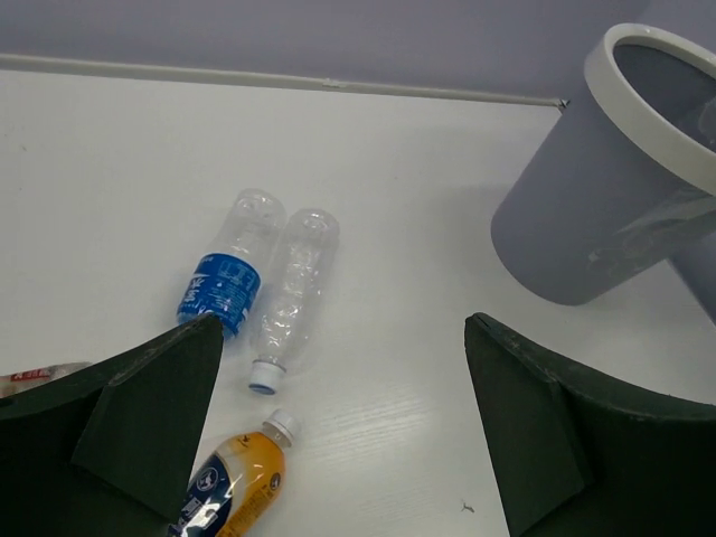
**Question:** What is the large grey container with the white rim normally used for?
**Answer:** It is normally used for holding rubbish.

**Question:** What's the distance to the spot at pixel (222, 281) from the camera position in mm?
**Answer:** 410 mm

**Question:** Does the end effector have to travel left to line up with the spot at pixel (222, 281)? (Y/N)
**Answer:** Y

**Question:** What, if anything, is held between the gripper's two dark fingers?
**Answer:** Nothing

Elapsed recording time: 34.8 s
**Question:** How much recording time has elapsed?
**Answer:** 34.8 s

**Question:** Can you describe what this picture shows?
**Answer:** Two dark gripper fingers reach over a white surface with several plastic bottles lying on it and a grey bin with a white rim at the upper right.

